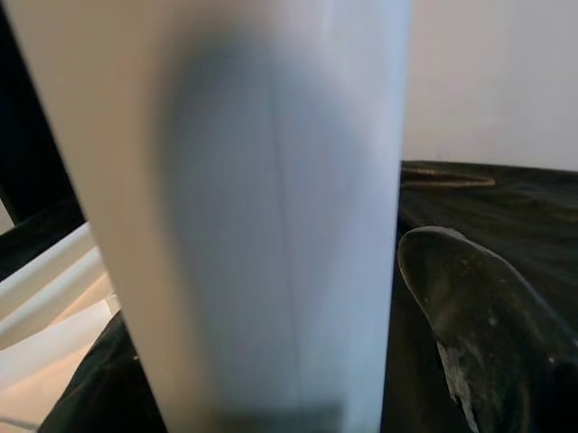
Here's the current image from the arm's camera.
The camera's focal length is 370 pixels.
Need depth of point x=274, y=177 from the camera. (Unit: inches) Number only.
1.8
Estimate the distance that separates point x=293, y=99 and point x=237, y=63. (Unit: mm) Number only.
8
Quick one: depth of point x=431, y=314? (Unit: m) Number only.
0.081
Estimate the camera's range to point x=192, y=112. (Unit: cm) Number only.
4.2
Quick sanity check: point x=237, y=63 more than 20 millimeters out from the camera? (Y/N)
Y
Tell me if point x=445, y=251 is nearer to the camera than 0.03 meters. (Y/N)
N
